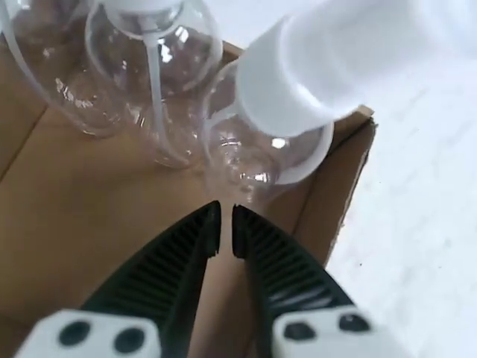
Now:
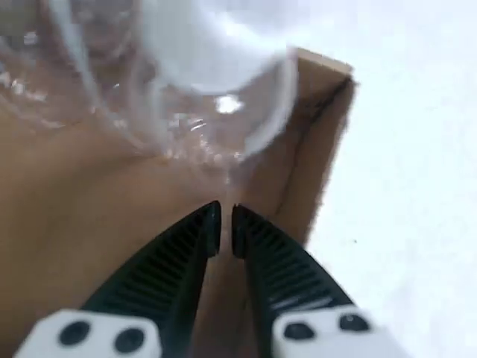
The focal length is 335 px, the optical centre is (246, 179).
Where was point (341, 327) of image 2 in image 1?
on the gripper
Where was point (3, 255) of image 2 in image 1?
[39, 247]
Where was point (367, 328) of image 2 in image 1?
on the gripper
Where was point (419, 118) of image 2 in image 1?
[428, 167]
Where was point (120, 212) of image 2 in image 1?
[152, 219]
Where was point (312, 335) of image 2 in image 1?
on the gripper
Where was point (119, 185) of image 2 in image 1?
[154, 195]
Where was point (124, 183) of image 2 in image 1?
[158, 194]
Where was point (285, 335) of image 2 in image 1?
on the gripper
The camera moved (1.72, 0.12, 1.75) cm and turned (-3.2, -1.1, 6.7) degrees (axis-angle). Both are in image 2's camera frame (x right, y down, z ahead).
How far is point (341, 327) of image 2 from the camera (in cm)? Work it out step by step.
Same point in image 1: it moves with the camera, so can't triangulate
Estimated depth ≈ 7.8 cm
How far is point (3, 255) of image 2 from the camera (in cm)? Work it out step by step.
Same point in image 1: (39, 247)
Lens distortion: small
Corrected for the turn = (39, 247) rotated by (3.2, 1.1, -6.7) degrees = (58, 250)
Parallax in x = 58 − 3 = 55 px
Pixels from centre = 58 − 246 = -188 px
Depth = (focal length × move right − pixels from centre × move ahead) ÷ parallax = (335 × 1.72 − (-188) × 1.75) ÷ 55 = (576.2 − (-329)) ÷ 55 = 905.2 ÷ 55 = 16.5 cm
